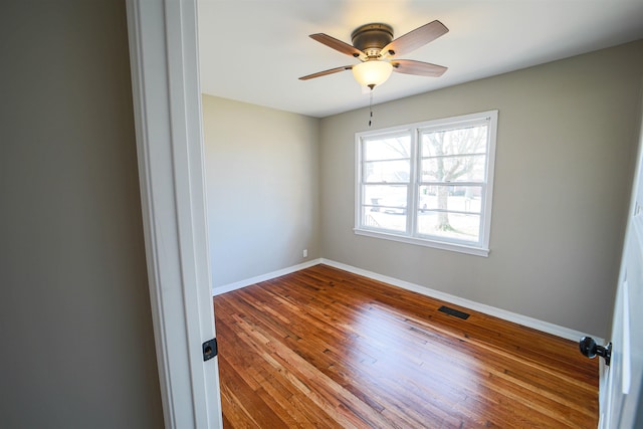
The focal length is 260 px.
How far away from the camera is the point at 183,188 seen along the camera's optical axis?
2.34 ft

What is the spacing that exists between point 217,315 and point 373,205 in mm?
2584

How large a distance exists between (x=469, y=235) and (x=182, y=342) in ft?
10.4

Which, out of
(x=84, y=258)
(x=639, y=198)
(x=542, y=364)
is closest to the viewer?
(x=84, y=258)

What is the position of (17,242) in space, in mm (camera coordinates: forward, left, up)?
(622, 717, -66)

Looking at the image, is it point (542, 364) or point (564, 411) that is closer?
point (564, 411)

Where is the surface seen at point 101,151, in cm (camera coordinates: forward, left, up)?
(71, 59, 17)

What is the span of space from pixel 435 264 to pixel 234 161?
9.70ft

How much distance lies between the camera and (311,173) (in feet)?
14.8

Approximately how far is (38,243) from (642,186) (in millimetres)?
1644

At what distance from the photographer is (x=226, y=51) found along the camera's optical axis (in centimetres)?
215

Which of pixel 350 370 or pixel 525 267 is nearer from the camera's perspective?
pixel 350 370

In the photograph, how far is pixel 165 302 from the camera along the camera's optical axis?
0.72 metres

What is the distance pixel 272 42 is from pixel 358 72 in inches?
28.3

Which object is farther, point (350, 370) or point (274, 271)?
point (274, 271)

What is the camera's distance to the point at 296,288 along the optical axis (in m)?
3.71

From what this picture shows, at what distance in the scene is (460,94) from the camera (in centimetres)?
297

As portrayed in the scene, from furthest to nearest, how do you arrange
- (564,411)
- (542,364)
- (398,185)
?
(398,185), (542,364), (564,411)

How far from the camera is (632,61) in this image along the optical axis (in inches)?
81.4

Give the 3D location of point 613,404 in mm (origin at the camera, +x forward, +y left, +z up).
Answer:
(677, -750, -488)

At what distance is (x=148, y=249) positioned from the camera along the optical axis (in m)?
0.71

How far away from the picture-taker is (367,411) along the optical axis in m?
1.74

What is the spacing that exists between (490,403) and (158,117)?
2.46 metres
